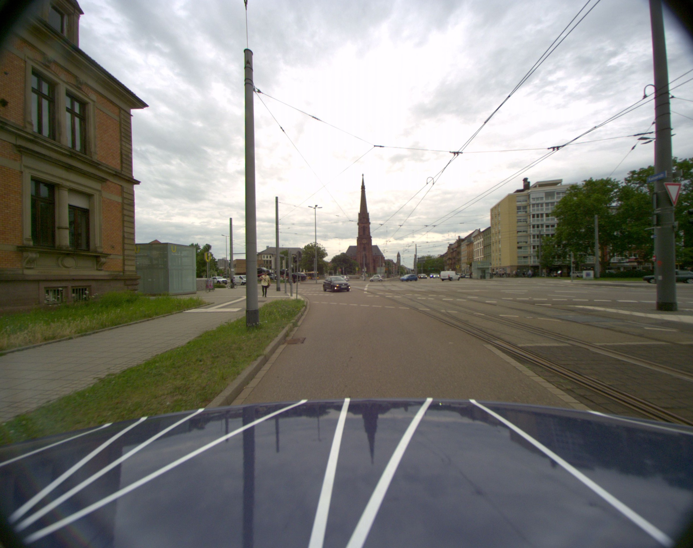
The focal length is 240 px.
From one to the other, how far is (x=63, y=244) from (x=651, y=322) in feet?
67.2

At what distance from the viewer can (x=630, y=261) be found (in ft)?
194

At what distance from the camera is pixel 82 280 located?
10.3 meters

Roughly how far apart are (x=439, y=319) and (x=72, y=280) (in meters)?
14.5

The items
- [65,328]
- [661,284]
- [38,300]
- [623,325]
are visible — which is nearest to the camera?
[65,328]

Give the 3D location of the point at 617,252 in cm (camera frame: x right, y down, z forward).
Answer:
(5414, -481, 4893)

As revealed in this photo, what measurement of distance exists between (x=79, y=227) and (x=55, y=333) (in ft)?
27.3

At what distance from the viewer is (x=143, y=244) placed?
1932cm

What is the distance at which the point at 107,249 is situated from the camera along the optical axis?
457 inches

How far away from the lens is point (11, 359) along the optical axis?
460 centimetres

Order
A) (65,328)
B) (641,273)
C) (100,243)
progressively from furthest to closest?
(641,273) > (100,243) > (65,328)

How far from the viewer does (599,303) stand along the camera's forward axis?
10486 mm

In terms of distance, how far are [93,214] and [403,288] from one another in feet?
73.4

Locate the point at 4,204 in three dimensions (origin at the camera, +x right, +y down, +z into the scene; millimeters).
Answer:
(-11612, -2453, 8224)

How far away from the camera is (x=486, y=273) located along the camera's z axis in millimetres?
56257

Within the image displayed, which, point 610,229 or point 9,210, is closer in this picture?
point 9,210

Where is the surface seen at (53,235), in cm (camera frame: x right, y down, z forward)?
(-1182, -164, 975)

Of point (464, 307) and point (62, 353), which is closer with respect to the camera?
point (62, 353)

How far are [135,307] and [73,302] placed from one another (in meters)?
2.90

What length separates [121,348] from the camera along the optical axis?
215 inches

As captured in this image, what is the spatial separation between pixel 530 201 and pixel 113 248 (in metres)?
81.9

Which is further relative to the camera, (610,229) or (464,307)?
(610,229)

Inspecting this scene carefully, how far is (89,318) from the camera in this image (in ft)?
25.3
